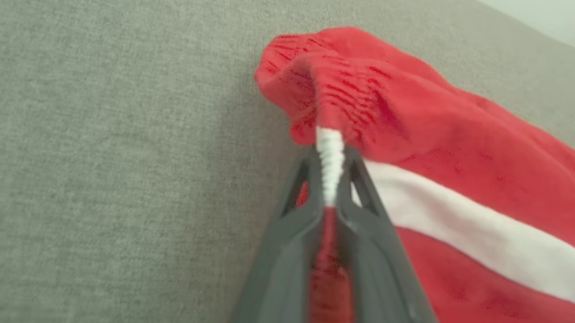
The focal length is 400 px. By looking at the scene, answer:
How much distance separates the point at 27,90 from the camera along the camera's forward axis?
144mm

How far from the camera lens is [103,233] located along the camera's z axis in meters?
0.134

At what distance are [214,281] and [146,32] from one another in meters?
0.113

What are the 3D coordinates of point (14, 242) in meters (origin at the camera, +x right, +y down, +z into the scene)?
(-0.084, 0.025, 0.124)

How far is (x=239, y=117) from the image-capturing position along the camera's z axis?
0.577 ft

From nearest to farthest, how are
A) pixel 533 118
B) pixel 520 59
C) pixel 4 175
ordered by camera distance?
pixel 4 175 → pixel 533 118 → pixel 520 59

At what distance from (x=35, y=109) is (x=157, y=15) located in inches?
2.83

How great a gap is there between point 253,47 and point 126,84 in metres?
0.068

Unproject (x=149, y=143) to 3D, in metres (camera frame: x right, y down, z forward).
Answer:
(-0.053, -0.007, 0.153)

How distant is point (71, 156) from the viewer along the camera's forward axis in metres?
0.140

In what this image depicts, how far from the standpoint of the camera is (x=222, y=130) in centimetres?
16.9

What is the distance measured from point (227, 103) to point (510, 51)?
30.3 centimetres

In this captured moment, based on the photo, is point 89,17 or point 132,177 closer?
point 132,177

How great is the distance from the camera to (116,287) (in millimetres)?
130

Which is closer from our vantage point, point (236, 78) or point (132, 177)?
point (132, 177)

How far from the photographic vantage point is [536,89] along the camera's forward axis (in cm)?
32.8

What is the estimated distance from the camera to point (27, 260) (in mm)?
123

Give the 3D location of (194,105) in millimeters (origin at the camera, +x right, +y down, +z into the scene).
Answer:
(-40, -25, 169)

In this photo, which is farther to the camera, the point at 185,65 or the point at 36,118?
the point at 185,65

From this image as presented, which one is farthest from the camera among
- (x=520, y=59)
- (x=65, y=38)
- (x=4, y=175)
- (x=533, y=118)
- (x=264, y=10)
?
(x=520, y=59)

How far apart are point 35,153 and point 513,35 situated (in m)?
0.425

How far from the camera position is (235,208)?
156 mm

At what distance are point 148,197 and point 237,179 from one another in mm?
35
